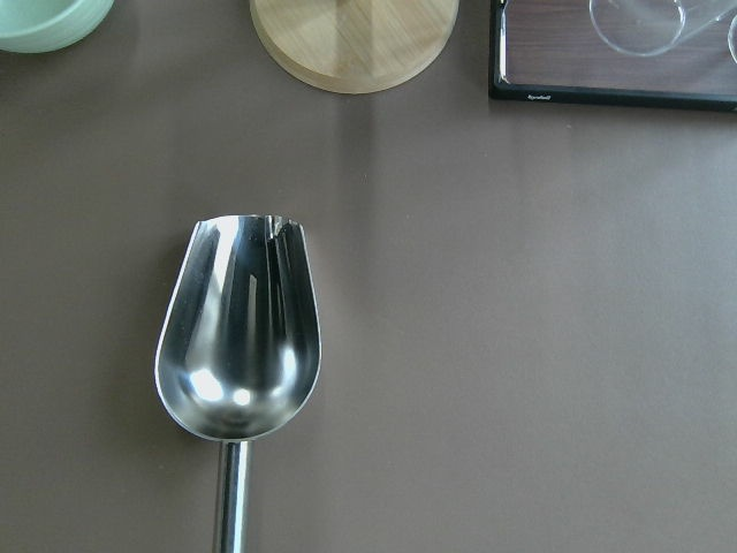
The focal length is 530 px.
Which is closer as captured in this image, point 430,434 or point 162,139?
point 430,434

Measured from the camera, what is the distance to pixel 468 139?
0.371 meters

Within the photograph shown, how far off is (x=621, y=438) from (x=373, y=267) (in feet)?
0.639

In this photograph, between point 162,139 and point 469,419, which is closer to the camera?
point 469,419

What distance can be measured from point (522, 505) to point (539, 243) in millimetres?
170

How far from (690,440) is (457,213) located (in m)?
0.211

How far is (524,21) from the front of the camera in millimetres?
374

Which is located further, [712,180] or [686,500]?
[712,180]

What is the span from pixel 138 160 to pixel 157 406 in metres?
0.167

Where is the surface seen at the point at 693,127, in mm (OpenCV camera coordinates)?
(227, -104, 373)

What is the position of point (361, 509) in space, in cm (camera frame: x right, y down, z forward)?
(-0.6, 14.9, 33.7)

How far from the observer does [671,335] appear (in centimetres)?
35.3

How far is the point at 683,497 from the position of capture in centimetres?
33.9

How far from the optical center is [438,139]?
371 millimetres

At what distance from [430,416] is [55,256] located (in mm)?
272

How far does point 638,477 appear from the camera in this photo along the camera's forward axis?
0.340m

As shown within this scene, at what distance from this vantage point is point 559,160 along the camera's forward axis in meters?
0.369

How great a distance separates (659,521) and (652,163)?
9.32 inches

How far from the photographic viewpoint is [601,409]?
13.64 inches

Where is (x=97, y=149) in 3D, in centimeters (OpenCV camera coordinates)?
(-18.9, -8.7, 36.8)

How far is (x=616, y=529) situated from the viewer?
0.336 metres
